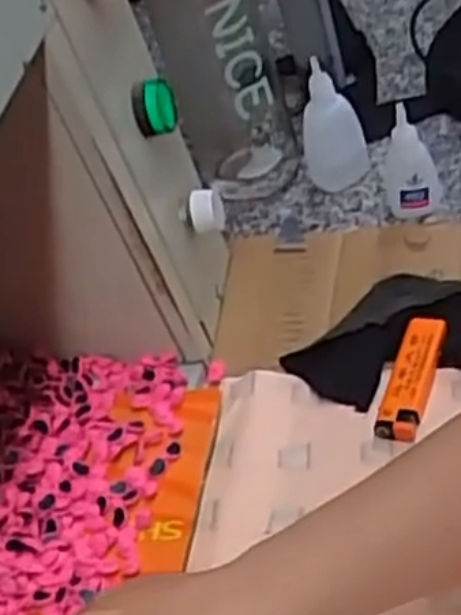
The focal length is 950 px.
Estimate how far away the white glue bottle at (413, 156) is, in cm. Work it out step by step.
Edge pixels: (397, 102), (421, 217)
Physical size ≈ 7.7 cm
Apparent size = √((421 − 397)² + (217 − 102)²) = 117 px
Depth = focal length × physical size / apparent size = 950 × 7.7 / 117 = 62.5 cm
